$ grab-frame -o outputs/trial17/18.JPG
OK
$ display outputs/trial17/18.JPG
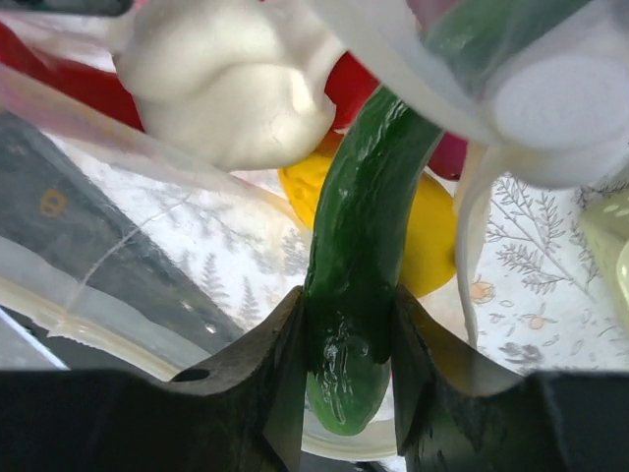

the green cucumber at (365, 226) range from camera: 4.3 inches.
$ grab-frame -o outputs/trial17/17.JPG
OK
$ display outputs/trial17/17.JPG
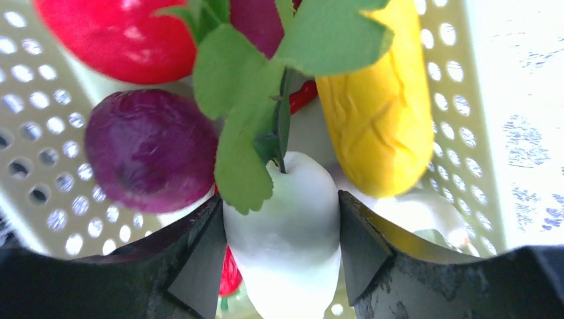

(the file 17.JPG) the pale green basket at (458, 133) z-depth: 5.2 inches.
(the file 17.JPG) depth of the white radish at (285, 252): 4.6 inches.
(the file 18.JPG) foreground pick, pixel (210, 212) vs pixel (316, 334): Pixel (316, 334).
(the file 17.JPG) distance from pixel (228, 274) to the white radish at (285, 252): 3.7 inches.
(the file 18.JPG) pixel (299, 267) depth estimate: 12.2 inches.
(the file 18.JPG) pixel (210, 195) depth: 12.1 inches.
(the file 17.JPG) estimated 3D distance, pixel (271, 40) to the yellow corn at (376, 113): 2.4 inches.
